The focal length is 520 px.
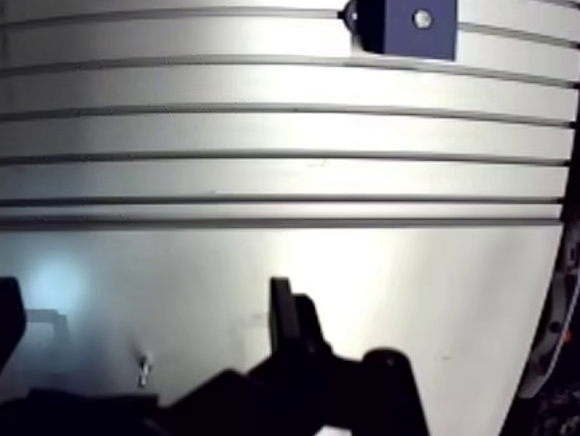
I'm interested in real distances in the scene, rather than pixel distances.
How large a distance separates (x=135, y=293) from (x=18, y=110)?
0.810ft

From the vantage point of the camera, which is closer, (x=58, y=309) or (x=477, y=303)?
(x=58, y=309)

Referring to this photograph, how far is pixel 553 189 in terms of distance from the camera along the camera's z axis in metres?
0.602

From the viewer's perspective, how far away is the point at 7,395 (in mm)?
598

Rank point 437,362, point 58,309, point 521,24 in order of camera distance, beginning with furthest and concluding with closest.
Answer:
1. point 437,362
2. point 58,309
3. point 521,24

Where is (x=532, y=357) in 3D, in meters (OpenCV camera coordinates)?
(0.368, 0.204, 0.688)

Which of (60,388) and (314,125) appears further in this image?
(60,388)

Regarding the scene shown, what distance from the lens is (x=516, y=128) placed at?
0.567m

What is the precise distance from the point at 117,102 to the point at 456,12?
0.352 metres

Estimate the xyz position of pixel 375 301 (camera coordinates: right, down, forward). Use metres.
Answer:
(0.104, 0.100, 0.611)

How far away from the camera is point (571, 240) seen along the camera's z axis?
61.7 centimetres

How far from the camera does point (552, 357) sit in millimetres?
664

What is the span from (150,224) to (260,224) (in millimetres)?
121

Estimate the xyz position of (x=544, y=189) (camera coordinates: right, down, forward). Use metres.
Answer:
(0.328, -0.037, 0.600)

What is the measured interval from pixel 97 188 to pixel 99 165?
2.6 cm

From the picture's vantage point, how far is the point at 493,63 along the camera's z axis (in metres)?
0.536

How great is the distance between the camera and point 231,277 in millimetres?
574

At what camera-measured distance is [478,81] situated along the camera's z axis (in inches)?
21.34

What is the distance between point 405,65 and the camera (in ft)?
1.742

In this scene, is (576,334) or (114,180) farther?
(576,334)

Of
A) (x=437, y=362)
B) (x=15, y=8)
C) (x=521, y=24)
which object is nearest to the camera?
(x=15, y=8)

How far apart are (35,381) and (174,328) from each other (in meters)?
0.216

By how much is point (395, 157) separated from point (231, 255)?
0.701 ft
